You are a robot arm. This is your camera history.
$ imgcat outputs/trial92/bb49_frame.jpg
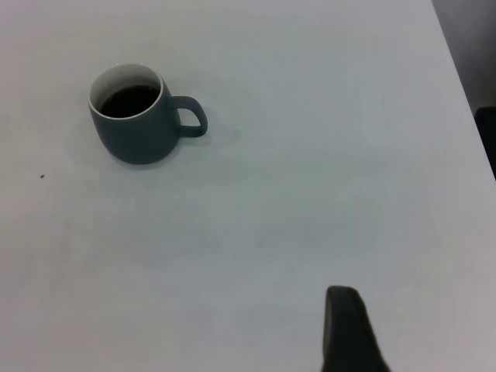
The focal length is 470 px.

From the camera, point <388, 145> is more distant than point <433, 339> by twelve centimetres.
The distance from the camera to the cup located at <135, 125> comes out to fifty centimetres.
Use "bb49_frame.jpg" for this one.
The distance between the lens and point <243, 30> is sixty-eight centimetres.
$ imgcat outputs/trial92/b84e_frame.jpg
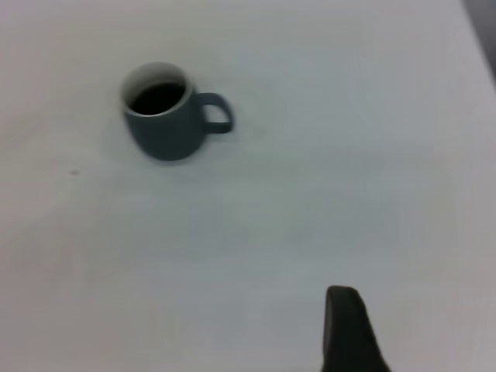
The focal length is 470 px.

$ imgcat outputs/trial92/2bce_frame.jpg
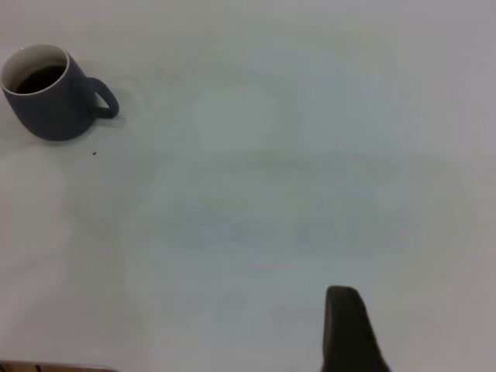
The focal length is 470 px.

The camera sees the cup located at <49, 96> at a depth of fifty-two centimetres.
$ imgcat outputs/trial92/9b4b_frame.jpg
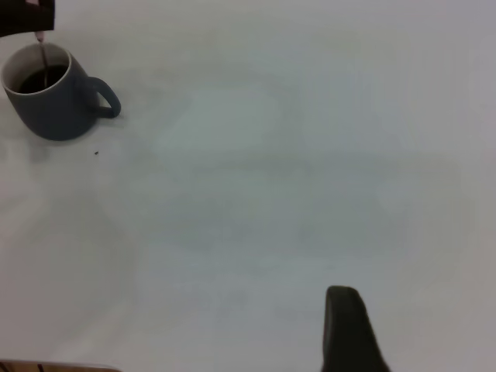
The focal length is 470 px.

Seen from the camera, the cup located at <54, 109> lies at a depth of fifty-four centimetres.
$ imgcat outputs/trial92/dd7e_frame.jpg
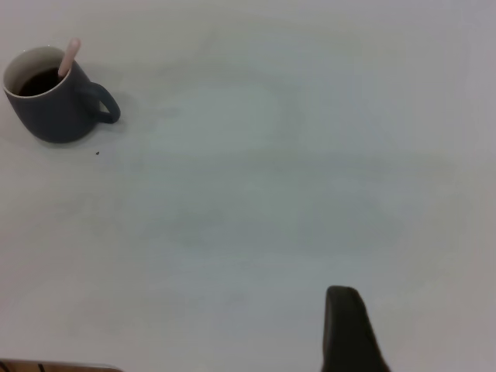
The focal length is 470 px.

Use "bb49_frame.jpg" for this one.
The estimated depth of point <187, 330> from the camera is forty-seven centimetres.
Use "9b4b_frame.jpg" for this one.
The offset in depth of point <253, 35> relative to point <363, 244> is seventeen centimetres.
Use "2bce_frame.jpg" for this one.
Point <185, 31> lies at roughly sixty-eight centimetres from the camera.
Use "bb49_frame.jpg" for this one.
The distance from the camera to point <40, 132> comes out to fifty-nine centimetres.
